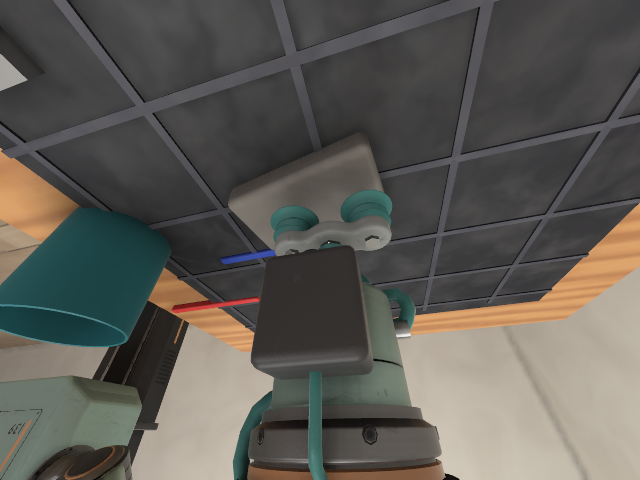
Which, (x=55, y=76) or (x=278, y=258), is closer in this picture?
(x=278, y=258)

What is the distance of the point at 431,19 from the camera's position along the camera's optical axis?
119mm

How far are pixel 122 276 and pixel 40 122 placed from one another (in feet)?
0.385

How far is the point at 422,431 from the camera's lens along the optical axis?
0.214 ft

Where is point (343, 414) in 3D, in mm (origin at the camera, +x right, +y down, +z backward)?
(6, 48, -64)

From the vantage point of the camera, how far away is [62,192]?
19.7 centimetres

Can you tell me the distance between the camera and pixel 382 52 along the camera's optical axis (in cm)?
13.0

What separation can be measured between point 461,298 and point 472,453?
5.469ft

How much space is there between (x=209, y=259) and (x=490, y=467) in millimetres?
1961

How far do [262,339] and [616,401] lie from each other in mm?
1680

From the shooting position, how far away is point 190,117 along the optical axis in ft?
0.505

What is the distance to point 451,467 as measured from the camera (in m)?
1.346

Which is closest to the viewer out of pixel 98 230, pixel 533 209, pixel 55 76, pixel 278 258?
pixel 278 258

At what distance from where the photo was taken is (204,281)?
1.018 ft

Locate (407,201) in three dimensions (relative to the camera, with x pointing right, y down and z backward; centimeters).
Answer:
(8.0, -3.5, -21.3)

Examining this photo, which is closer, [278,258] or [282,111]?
[278,258]

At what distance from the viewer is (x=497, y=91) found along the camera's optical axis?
0.146 meters

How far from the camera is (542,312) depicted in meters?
0.432

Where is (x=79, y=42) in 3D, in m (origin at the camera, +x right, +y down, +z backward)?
(-0.128, -0.105, -0.124)

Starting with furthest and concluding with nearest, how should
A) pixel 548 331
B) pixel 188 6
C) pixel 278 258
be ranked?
1. pixel 548 331
2. pixel 188 6
3. pixel 278 258

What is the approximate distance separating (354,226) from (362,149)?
0.057 m

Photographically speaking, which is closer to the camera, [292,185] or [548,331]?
[292,185]

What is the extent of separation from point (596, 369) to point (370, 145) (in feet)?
5.291
